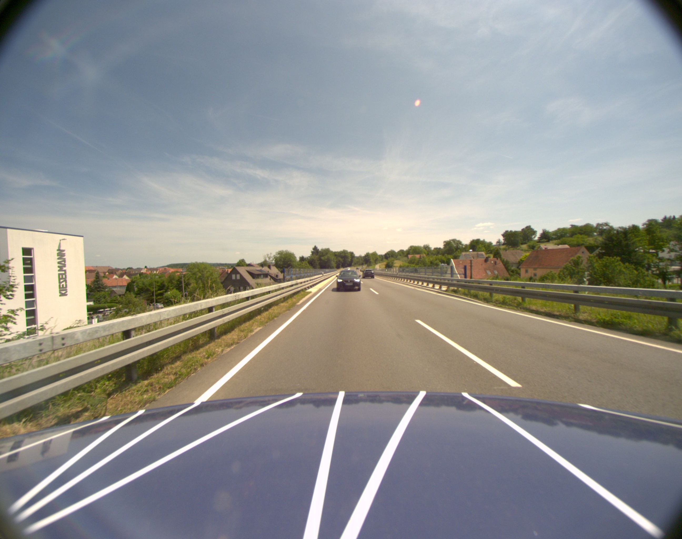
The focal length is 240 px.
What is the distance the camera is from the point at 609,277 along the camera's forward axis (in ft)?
117

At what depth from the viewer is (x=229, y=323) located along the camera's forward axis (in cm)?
549

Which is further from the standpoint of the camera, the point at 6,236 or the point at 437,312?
the point at 6,236

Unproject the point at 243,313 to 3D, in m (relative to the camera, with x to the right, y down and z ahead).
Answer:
(-2.61, 1.09, 6.34)

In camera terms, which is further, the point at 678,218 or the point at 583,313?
the point at 678,218

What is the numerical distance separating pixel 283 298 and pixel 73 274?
47.3 metres

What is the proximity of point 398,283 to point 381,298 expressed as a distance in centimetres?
1361

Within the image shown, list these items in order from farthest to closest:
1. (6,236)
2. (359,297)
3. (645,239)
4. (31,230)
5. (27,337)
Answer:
(645,239) → (31,230) → (6,236) → (359,297) → (27,337)

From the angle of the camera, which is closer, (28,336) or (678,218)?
(28,336)

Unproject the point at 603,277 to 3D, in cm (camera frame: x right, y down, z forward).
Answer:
(3961, 78, 3634)

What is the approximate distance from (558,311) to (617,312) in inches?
80.0

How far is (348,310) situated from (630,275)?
4882 cm

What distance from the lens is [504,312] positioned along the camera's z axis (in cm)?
889

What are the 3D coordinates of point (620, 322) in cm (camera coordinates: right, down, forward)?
(699, 126, 602)

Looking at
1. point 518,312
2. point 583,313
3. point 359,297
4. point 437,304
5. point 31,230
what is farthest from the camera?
point 31,230

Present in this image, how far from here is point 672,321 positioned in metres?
4.85

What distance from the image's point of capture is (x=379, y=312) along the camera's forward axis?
363 inches

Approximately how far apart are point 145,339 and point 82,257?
5172cm

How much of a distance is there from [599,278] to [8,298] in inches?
2162

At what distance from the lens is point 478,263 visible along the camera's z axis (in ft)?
228

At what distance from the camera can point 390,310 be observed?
976cm

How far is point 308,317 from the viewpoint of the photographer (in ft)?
27.9

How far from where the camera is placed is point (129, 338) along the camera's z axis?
3291 mm
